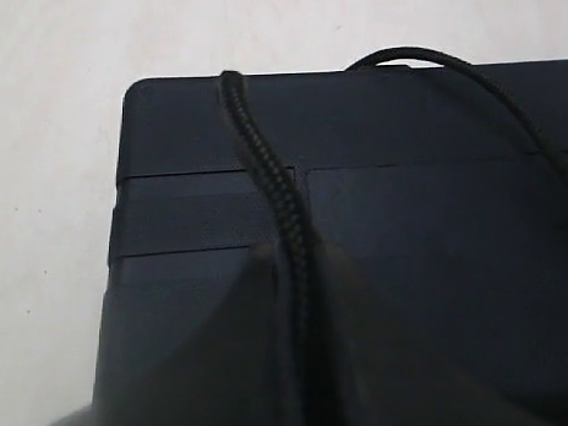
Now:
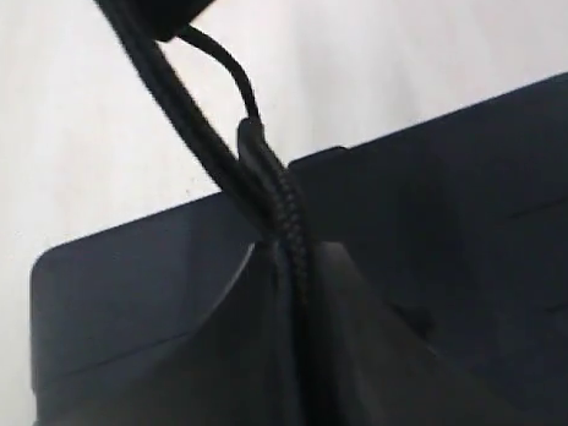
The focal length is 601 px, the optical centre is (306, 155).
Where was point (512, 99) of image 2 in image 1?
[561, 66]
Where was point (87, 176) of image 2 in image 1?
[158, 42]
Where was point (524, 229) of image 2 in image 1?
[547, 165]
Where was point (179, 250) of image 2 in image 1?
[256, 109]
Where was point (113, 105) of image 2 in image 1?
out of view
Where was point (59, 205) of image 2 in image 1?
[129, 58]
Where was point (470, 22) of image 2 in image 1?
[528, 4]
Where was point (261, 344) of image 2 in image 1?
on the gripper
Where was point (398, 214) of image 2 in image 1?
[446, 129]
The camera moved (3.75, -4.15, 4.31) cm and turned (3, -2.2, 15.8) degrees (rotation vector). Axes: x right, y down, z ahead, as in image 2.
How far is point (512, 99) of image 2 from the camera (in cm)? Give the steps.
Match in image 1: (561, 66)
Lens distortion: small
Corrected for the turn = (561, 66) rotated by (-3, 2.2, -15.8) degrees = (556, 27)
Parallax in y = 27 - 99 = -72 px
Pixels from centre = 27 - 155 = -128 px
Depth = (focal length * move down - pixels from centre * move ahead) / parallax = (601 * (-4.15) - (-128) * 4.31) / (-72) = (-2494.15 - (-551.68)) / (-72) = -1942.47 / (-72) = 27.0 cm
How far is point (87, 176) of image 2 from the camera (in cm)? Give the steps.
Match in image 1: (158, 42)
Lens distortion: small
Corrected for the turn = (158, 42) rotated by (-3, 2.2, -15.8) degrees = (162, 115)
Parallax in x = 162 - 87 = 75 px
Pixels from centre = 162 - 306 = -144 px
Depth = (focal length * move right - pixels from centre * move ahead) / parallax = (601 * 3.75 - (-144) * 4.31) / 75 = (2253.75 - (-620.64)) / 75 = 2874.39 / 75 = 38.3 cm
